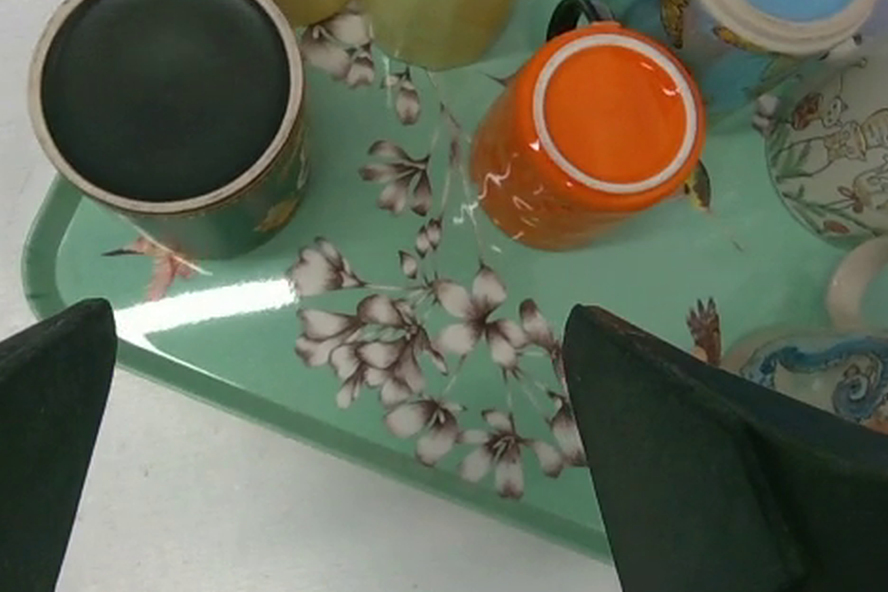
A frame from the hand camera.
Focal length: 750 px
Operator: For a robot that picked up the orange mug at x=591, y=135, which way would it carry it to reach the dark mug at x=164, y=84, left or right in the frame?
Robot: left
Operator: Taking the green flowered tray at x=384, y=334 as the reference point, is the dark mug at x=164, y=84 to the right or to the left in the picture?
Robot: left
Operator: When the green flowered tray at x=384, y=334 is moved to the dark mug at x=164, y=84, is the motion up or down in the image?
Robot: up
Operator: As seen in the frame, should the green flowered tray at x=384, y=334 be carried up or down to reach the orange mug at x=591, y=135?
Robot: up
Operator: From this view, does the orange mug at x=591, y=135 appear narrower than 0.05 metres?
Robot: no
